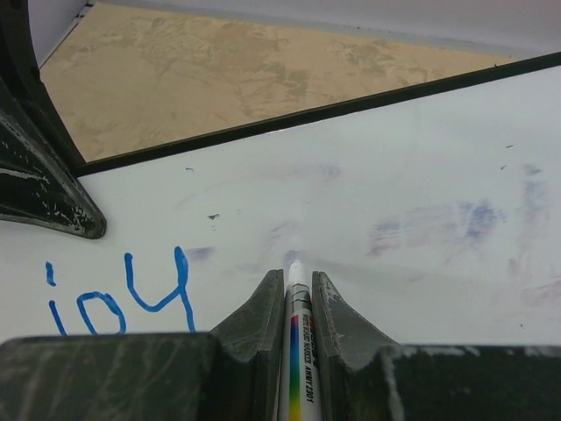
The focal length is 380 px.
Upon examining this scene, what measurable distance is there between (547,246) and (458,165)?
0.065 m

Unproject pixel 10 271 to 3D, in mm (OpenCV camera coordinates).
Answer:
(-135, 31, 197)

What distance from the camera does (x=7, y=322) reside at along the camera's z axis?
203 mm

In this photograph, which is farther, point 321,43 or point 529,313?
point 321,43

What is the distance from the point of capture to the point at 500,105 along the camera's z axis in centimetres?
15.7

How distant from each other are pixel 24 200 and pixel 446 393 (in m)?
0.196

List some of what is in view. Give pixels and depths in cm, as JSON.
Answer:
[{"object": "white marker", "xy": [300, 350], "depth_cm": 9.7}]

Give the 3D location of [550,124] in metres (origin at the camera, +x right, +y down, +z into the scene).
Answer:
(0.119, -0.038, 0.159)

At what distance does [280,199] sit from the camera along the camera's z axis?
0.176 meters

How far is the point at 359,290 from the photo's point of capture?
0.183m

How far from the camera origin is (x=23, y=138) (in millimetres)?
166

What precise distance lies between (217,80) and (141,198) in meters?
0.388

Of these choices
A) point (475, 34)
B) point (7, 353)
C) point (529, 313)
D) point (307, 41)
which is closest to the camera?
point (7, 353)

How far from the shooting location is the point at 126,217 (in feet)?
0.609

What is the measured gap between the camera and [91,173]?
18.2 centimetres

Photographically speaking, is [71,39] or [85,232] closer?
[85,232]

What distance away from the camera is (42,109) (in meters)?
0.182

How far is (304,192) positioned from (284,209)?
0.040 ft
